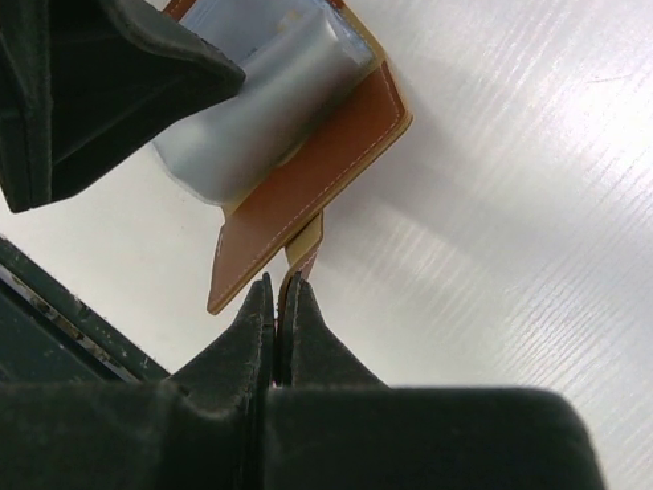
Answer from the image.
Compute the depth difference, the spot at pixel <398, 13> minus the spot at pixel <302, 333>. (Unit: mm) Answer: 105 millimetres
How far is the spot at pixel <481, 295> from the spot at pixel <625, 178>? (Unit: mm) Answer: 72 millimetres
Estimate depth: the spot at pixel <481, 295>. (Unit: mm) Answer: 227 millimetres
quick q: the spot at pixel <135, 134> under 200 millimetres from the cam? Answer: Yes
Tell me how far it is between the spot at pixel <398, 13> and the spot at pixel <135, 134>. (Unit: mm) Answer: 118 millimetres
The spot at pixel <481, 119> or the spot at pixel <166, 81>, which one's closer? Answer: The spot at pixel <166, 81>
